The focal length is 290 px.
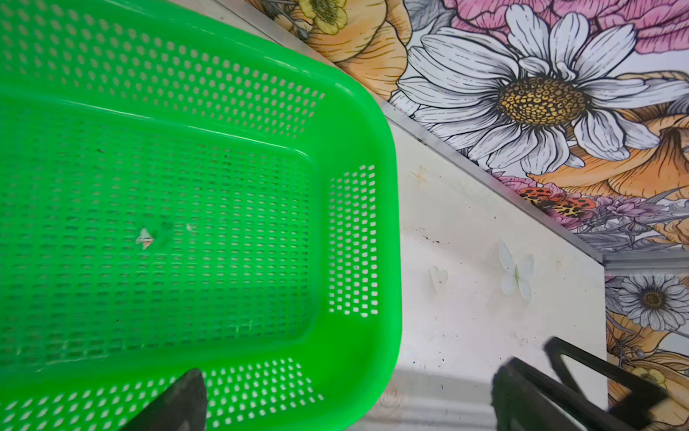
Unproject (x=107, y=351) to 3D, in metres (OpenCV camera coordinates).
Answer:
(-0.180, 0.098, 0.225)

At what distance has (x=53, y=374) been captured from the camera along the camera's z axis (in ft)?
0.687

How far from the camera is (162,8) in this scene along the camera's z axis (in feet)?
0.647

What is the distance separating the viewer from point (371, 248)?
10.28 inches

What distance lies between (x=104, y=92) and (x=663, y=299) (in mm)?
999

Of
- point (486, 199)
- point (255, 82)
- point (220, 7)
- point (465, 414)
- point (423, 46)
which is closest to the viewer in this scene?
point (255, 82)

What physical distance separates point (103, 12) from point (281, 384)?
269 mm

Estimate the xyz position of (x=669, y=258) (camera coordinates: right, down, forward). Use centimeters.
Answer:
(70.5, 8.8, 61.2)

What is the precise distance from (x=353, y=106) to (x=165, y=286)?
21.7cm

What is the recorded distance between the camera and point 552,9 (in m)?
0.274

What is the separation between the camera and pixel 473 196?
47.0cm

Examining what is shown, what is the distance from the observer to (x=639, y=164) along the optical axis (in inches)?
16.36

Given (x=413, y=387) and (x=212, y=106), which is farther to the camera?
(x=413, y=387)

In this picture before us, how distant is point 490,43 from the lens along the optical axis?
12.57 inches

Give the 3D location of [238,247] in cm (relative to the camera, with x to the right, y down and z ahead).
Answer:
(-10.0, 2.8, 27.9)

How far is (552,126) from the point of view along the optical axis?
396mm

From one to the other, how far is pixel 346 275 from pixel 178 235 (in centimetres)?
15.2

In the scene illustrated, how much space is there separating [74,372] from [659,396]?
1.421 ft

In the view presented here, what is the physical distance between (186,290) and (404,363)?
257 mm

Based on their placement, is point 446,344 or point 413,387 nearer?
point 413,387

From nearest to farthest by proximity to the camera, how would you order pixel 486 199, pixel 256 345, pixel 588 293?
pixel 256 345 → pixel 486 199 → pixel 588 293

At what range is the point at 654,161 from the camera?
402mm

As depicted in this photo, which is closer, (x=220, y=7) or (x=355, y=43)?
(x=220, y=7)
